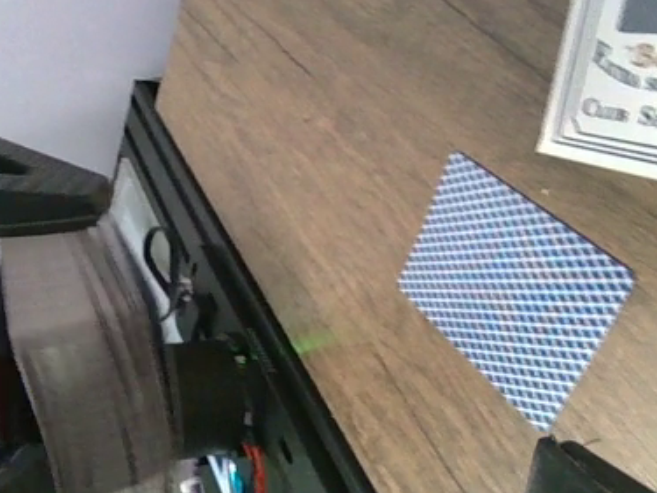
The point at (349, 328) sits 31.7 cm from the camera.
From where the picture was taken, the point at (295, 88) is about 35.3 cm away.
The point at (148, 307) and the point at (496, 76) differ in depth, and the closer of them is the point at (148, 307).
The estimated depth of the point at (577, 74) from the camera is 19.3 cm.
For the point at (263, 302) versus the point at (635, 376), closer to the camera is the point at (635, 376).
